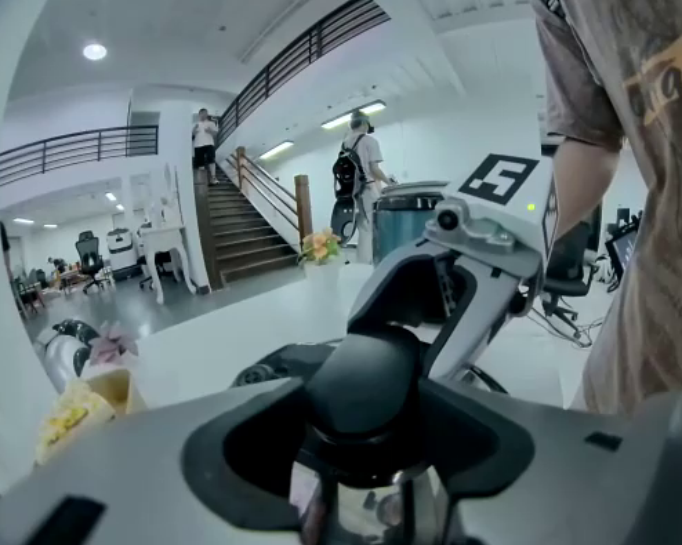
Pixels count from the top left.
[request] Say the depth of the staircase near (242, 239). In feet, please. Digits only.
[reply] 9.8
[request] For my depth test, please say which of the point at (206, 351) and the point at (304, 217) is the farther object.
[reply] point at (304, 217)
[request] The point at (441, 141) or the point at (501, 159), which one's closer?
[reply] point at (501, 159)
[request] What's the camera's distance to the point at (384, 356)? In feet, please. Digits only.
[reply] 0.4
[request] Depth to the point at (436, 247), please. In feet, please. Digits only.
[reply] 0.6
